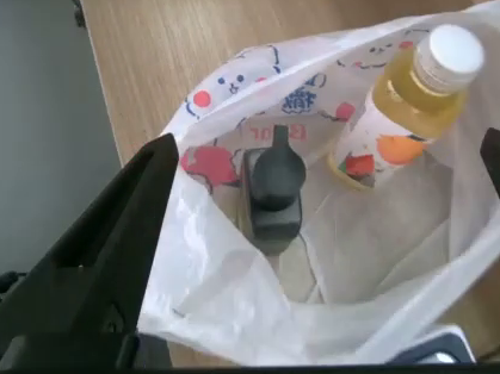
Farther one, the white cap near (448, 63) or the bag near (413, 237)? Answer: The bag
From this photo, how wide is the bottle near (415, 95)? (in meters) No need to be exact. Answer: 0.06 meters
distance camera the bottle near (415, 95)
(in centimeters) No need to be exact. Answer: 26 centimeters
